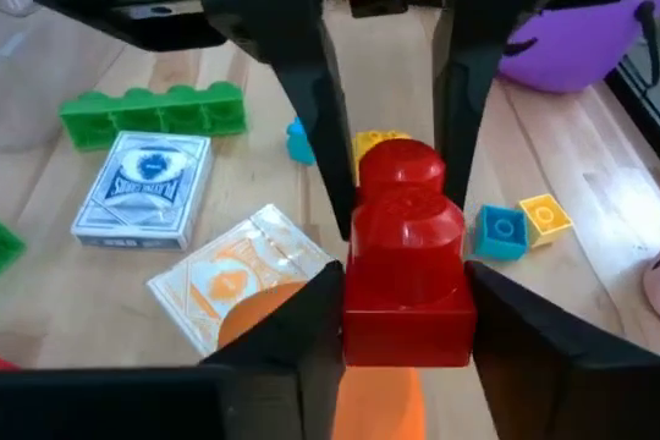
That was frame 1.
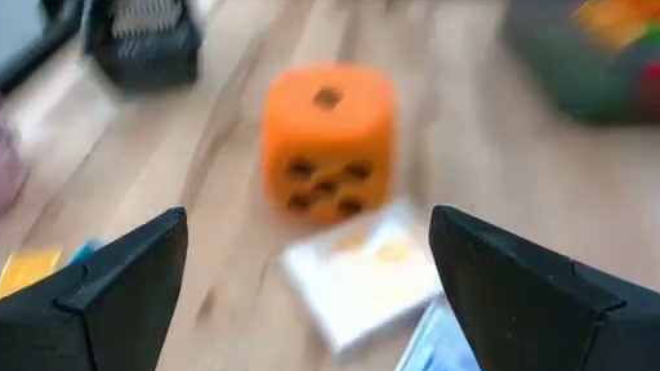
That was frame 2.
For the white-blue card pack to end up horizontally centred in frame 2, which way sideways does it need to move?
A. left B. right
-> A
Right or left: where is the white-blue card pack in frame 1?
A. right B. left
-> B
